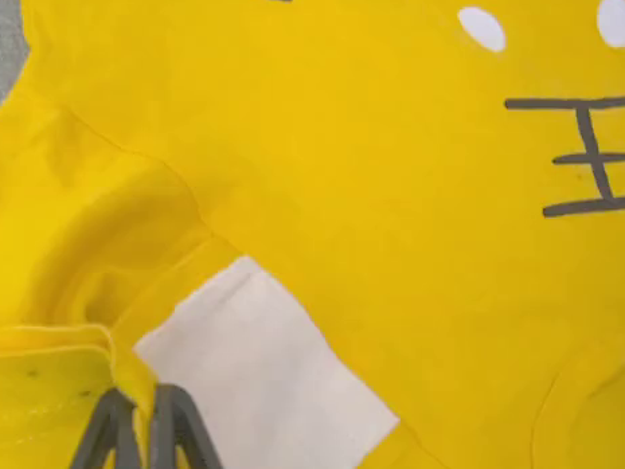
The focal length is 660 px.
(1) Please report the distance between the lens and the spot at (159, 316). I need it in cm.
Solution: 15.2 cm.
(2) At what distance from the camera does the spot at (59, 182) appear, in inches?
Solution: 5.9 in.
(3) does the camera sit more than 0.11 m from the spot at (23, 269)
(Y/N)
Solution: Y.
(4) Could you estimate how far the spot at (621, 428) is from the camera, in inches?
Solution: 8.3 in.
